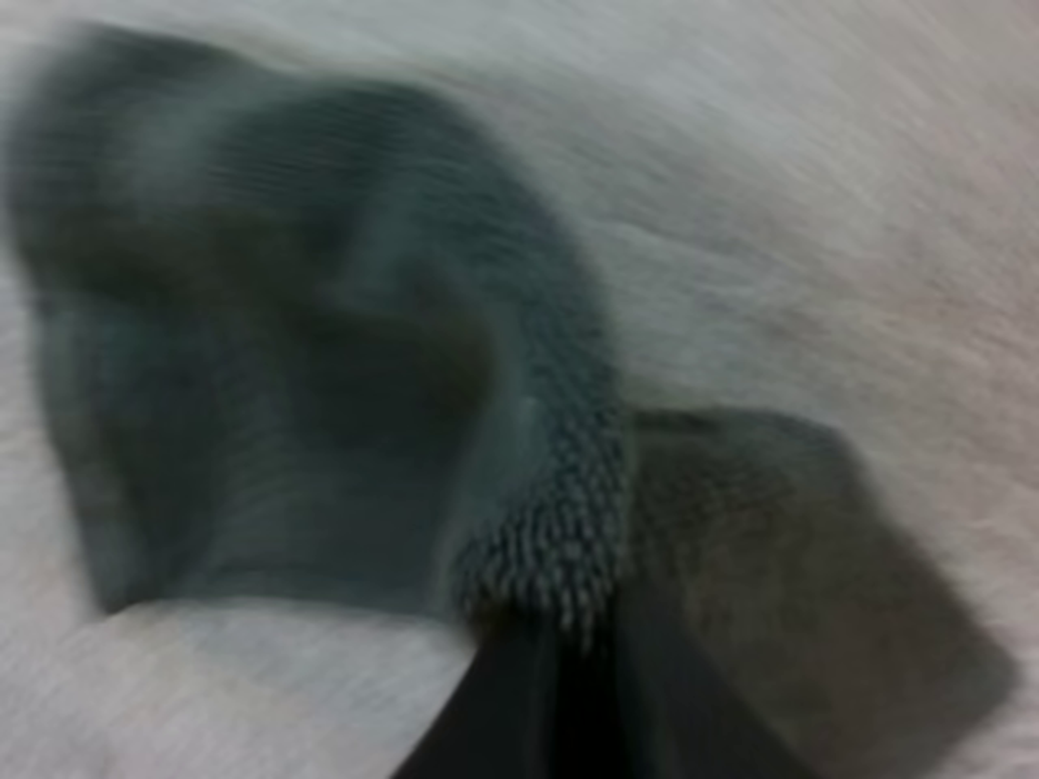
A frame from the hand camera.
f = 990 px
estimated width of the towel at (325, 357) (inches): 6.4
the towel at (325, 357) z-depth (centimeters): 26.2
